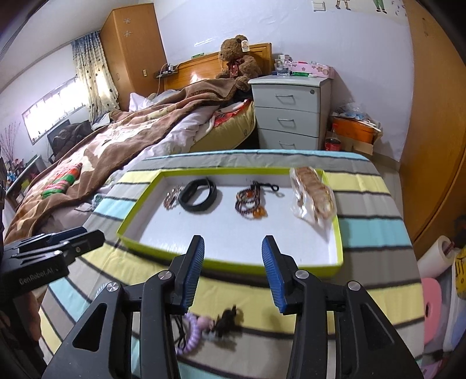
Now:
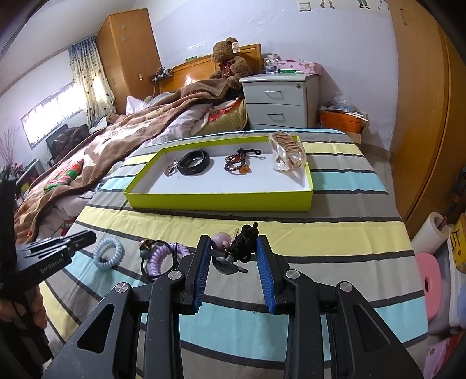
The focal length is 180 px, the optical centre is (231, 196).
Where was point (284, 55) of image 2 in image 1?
[296, 56]
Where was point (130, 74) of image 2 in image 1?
[133, 70]
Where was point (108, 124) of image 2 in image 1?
[111, 121]
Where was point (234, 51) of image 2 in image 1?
[244, 50]
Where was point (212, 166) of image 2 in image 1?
[220, 201]
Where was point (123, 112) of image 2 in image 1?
[126, 109]
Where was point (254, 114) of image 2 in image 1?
[263, 119]
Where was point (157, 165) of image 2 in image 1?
[154, 194]
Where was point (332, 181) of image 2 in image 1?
[358, 233]
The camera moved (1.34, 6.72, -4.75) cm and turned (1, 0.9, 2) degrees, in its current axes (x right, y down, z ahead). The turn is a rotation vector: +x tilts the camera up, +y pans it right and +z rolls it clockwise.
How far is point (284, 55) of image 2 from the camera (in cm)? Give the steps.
Same point in image 1: (296, 56)
Lens distortion: too large to triangulate
Depth ≈ 100.1 cm
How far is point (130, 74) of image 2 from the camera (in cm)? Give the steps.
Same point in image 1: (133, 70)
Lens distortion: too large to triangulate
Depth ≈ 151.8 cm
